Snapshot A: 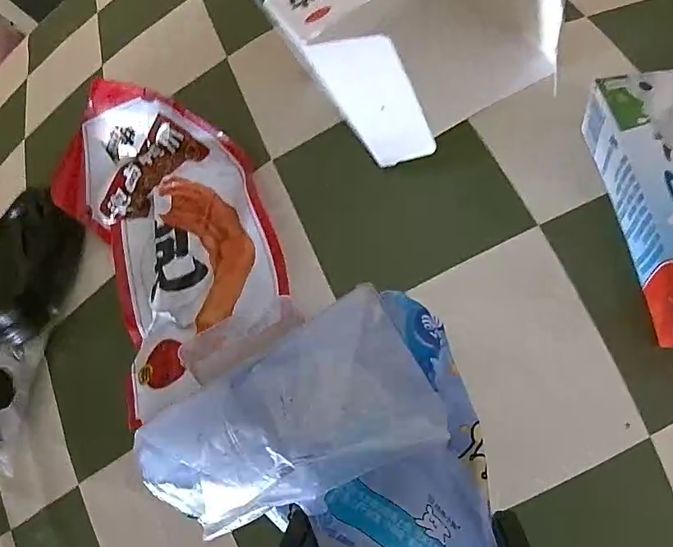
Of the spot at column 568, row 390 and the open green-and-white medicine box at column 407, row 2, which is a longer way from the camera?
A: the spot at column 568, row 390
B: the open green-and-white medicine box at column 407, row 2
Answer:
A
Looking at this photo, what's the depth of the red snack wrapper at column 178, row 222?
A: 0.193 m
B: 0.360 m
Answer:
A
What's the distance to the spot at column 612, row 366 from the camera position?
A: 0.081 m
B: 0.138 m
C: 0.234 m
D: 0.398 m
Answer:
B
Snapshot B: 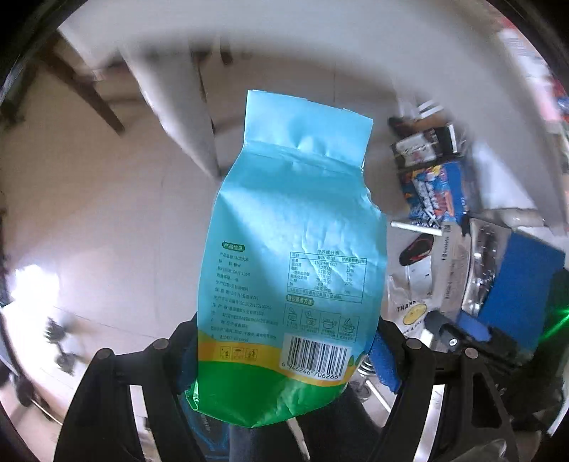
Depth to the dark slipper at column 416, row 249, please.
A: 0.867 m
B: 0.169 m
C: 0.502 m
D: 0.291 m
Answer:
A
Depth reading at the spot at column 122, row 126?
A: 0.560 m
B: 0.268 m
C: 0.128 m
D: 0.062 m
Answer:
A
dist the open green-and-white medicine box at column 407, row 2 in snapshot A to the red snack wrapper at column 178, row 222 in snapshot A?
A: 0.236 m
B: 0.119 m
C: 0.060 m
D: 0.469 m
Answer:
B
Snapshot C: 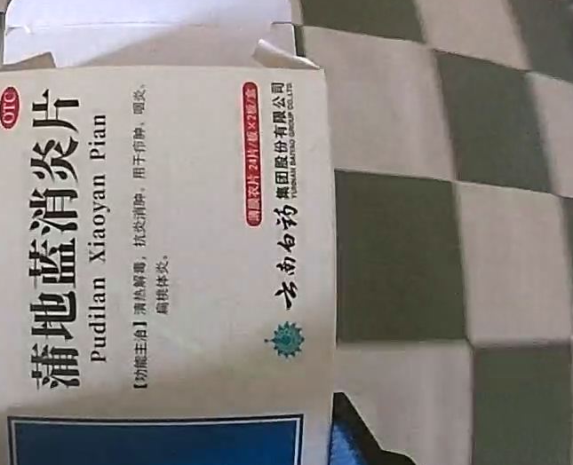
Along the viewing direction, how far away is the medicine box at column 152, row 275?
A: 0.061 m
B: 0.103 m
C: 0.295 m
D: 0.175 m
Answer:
B
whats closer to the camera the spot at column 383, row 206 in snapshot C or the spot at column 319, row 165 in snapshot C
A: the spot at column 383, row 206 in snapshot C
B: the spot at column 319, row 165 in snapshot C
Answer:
B
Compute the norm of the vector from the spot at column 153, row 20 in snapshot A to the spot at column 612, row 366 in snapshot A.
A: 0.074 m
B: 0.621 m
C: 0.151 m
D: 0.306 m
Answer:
D
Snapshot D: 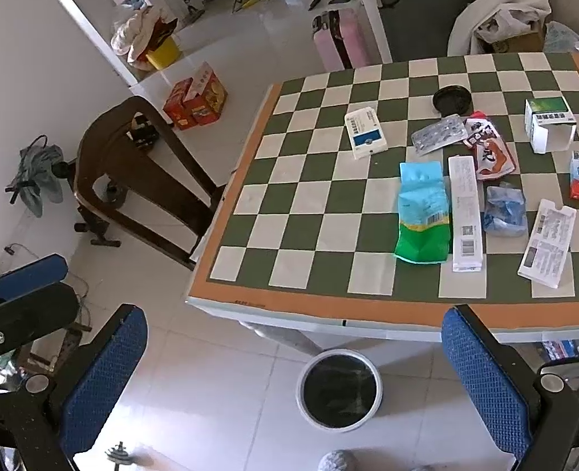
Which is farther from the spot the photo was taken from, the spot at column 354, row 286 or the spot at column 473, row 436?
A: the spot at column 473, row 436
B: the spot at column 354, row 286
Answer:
A
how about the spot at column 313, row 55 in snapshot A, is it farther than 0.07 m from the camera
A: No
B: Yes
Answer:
B
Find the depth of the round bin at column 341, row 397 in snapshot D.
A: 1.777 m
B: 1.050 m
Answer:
B
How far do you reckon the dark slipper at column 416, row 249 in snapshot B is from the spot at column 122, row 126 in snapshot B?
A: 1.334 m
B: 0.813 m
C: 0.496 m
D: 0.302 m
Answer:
A
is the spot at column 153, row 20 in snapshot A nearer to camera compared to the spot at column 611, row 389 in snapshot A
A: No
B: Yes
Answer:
A
